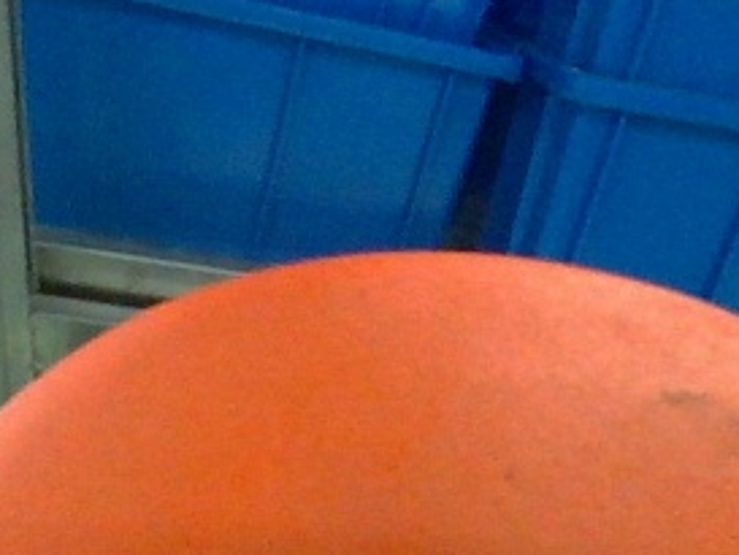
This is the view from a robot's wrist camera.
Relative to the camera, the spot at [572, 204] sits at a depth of 28.7 inches.
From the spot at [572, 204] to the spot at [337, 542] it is 26.6 inches.
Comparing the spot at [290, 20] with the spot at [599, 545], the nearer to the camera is the spot at [599, 545].
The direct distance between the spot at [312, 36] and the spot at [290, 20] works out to 0.7 inches.
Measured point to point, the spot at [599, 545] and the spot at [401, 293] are 1.1 inches apart.
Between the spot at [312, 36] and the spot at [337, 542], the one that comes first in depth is the spot at [337, 542].
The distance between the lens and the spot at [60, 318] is 24.7 inches.
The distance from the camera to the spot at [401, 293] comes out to 3.6 inches.
